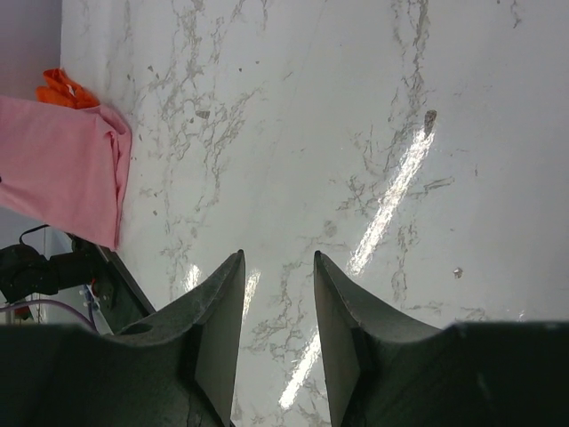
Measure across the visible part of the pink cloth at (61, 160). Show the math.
Real size ≈ 18.6 cm
Opposite edges: (56, 227), (66, 107)
Size in the image = √((66 - 56)² + (227 - 107)²) = 120 px
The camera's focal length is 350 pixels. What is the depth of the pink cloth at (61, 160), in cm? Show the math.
Depth = focal length × real size / size in the image = 350 × 18.6 / 120 = 54.3 cm
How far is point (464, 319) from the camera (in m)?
0.213
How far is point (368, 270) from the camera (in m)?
0.255
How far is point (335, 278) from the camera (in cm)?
11.2
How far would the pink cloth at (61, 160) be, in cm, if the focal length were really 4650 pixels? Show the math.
Depth = focal length × real size / size in the image = 4650 × 18.6 / 120 = 720.8 cm
